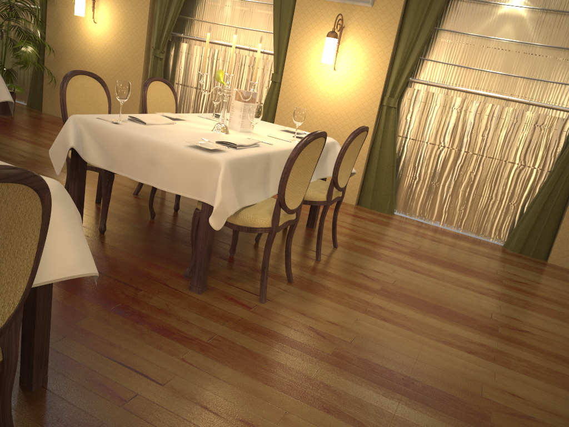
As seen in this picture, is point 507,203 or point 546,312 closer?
point 546,312

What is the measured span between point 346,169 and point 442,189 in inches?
73.0

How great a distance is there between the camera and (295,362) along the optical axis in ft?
7.22

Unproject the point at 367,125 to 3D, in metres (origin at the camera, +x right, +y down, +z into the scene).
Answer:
(0.83, -0.88, 4.91)

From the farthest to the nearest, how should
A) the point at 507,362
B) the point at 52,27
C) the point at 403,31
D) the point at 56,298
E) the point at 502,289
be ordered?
the point at 52,27 > the point at 403,31 > the point at 502,289 > the point at 507,362 > the point at 56,298

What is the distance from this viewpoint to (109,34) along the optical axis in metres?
6.04

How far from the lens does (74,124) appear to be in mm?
2709

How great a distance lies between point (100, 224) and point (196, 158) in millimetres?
1077

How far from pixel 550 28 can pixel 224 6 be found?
3.35 metres

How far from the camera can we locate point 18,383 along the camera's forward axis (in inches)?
68.9

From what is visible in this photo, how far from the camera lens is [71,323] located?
2163 millimetres

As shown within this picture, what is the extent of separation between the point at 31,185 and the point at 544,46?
4.57 m

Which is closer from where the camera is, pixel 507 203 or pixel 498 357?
pixel 498 357

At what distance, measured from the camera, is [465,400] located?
2.17m

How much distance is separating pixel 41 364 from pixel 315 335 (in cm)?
125

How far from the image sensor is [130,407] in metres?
1.75

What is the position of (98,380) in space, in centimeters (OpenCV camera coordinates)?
(-70, 63, 185)

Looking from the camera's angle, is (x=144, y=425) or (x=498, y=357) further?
(x=498, y=357)

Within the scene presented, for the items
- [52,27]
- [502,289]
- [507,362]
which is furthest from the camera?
[52,27]

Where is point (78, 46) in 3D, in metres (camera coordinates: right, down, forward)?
(-2.63, -2.12, 6.28)

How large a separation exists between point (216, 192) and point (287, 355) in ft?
2.71

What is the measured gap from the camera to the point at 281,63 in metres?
5.19

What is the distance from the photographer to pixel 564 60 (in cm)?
431
